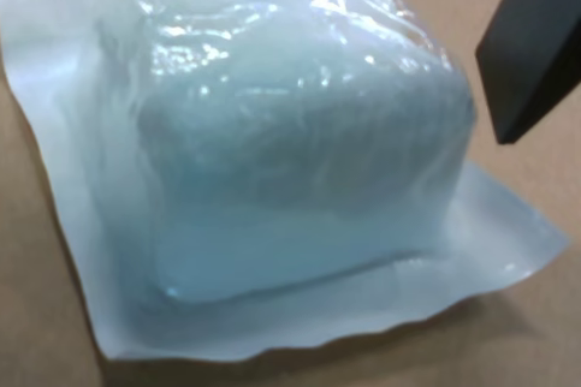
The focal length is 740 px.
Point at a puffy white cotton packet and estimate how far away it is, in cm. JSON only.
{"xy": [250, 121], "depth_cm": 9.2}
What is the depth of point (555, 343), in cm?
11.6
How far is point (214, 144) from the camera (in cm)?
9.1
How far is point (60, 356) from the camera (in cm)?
9.9
